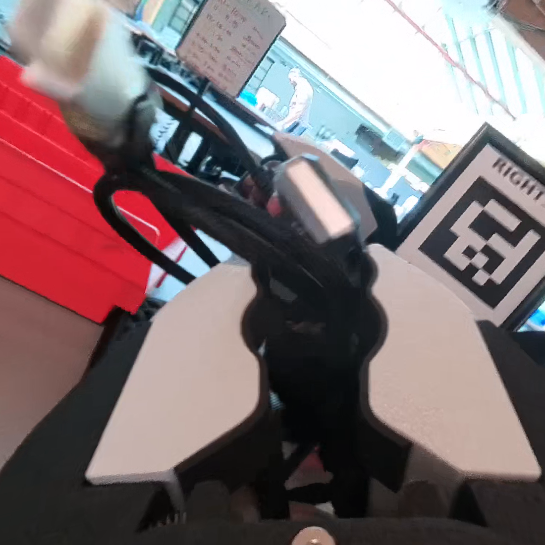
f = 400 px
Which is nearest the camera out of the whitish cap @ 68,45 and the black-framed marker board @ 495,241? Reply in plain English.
Depth-wise, of the whitish cap @ 68,45 and the black-framed marker board @ 495,241, the nearer is the whitish cap.
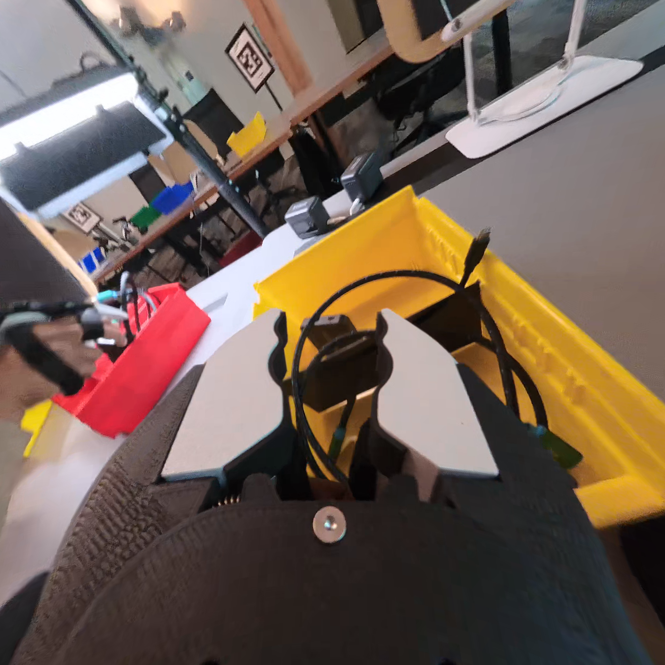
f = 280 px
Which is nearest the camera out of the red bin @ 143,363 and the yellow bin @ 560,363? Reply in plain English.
Depth-wise, of the red bin @ 143,363 and the yellow bin @ 560,363, the nearer is the yellow bin.
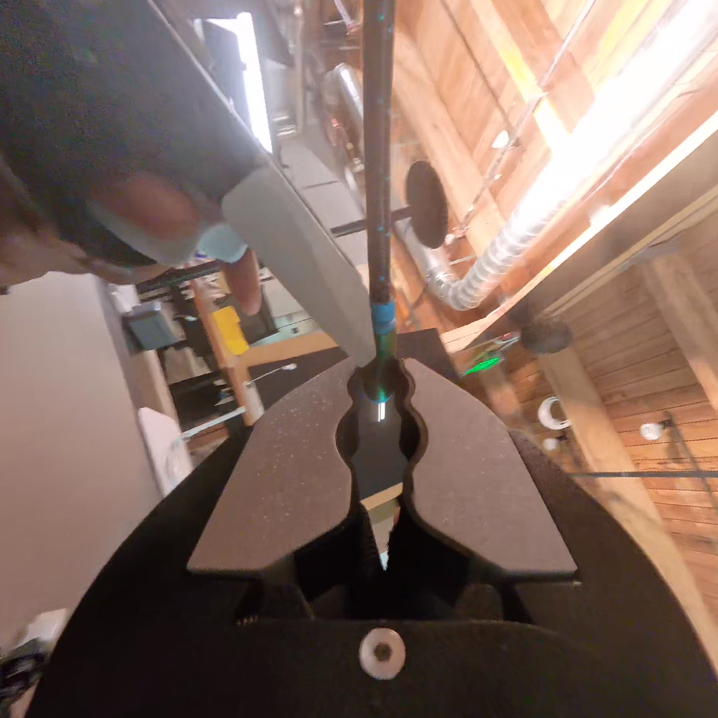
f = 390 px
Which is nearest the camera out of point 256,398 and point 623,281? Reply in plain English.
Depth-wise, of point 256,398 and point 623,281, the nearer is point 256,398.
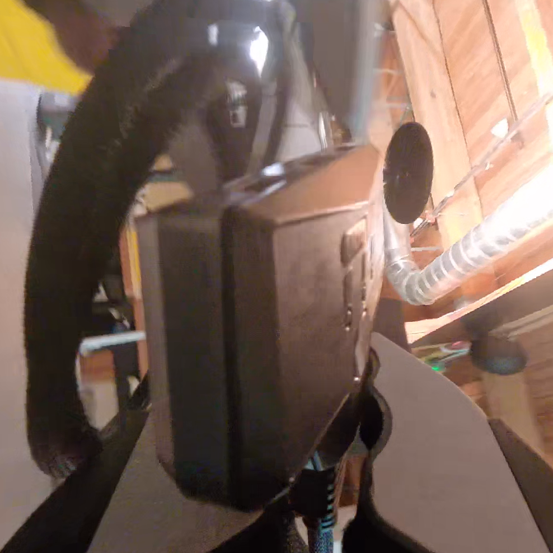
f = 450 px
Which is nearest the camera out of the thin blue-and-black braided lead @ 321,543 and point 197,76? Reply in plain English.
Depth-wise, of the thin blue-and-black braided lead @ 321,543 and point 197,76, the nearer is point 197,76.
